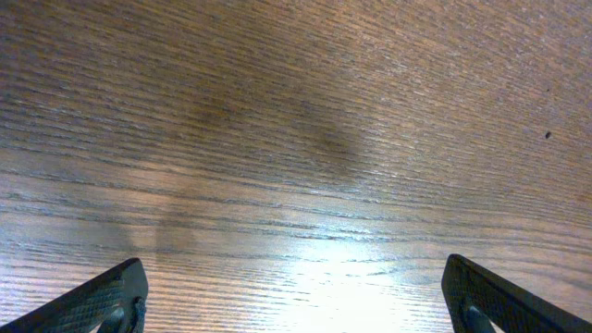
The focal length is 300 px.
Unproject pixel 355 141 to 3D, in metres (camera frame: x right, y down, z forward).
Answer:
(0.022, -0.010, 0.114)

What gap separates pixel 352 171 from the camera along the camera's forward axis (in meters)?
0.12

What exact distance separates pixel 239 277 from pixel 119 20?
0.09 metres

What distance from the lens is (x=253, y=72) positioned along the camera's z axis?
0.10 metres

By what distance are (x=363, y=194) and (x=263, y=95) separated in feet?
0.18

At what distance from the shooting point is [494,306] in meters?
0.07

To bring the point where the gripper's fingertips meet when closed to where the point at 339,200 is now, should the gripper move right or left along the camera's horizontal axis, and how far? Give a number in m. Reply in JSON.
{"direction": "right", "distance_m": 0.017}

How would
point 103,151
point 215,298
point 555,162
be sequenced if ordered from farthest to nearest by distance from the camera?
point 555,162 → point 215,298 → point 103,151

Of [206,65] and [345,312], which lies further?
[345,312]

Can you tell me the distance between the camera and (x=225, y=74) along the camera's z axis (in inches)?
3.84

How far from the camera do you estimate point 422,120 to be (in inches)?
4.71

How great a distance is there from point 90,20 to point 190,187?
5.7 cm

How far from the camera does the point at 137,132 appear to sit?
95 mm

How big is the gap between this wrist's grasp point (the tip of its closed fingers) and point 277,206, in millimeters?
26

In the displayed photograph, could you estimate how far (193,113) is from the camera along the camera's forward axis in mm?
98

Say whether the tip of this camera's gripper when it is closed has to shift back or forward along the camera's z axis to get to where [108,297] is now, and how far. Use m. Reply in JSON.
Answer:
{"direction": "back", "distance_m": 0.019}

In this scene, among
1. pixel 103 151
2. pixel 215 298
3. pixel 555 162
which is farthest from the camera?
pixel 555 162

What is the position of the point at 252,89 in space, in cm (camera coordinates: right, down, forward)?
(-1.5, -2.6, 10.1)

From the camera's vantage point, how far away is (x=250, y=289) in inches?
4.62

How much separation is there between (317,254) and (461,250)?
72 mm

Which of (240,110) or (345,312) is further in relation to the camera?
(345,312)

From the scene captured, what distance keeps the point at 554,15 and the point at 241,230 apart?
6.11 inches

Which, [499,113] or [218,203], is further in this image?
[499,113]

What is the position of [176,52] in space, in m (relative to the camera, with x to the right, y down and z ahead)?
(-0.037, -0.036, 0.092)

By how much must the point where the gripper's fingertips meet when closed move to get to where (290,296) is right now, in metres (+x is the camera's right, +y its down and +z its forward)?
(-0.002, 0.019, 0.028)

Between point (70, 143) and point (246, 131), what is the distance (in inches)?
2.10

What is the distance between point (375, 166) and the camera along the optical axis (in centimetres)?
11.9
